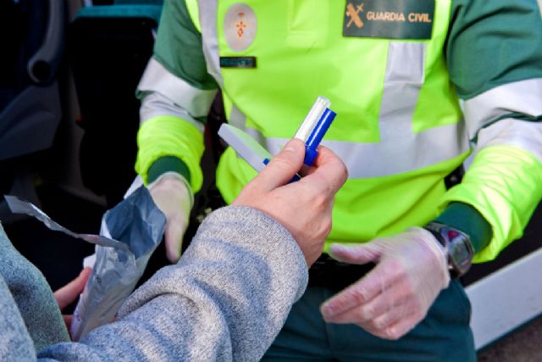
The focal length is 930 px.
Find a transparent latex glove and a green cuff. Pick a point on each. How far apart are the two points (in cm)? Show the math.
Transparent latex glove: pixel (389, 283), depth: about 114.0 cm
Green cuff: pixel (467, 224), depth: about 120.1 cm
Gap across the image: about 12.9 cm
Depth gap = 120.1 - 114.0 = 6.1 cm
Total distance = sqrt(gap across the image^2 + depth gap^2) = sqrt(12.9^2 + 6.1^2) = 14.3 cm
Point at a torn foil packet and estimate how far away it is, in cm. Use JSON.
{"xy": [112, 254], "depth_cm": 111.7}
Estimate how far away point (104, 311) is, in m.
1.148
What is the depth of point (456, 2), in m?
1.253
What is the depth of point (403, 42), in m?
1.295
